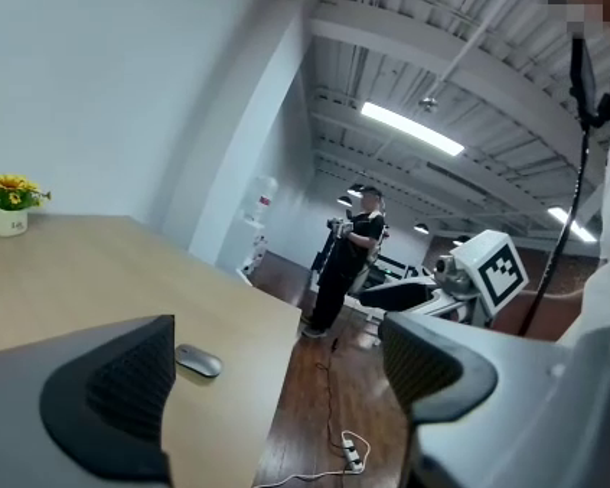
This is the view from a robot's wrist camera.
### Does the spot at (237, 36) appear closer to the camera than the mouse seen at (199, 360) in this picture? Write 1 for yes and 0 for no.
0

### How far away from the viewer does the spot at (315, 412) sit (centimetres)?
I'd say 146.7 cm.

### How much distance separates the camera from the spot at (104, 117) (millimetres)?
545 mm from the camera.

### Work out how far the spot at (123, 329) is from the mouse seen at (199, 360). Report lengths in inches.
It comes to 16.1 in.

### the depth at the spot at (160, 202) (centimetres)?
Maybe 110.1 cm.

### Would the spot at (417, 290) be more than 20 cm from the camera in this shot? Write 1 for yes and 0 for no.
1

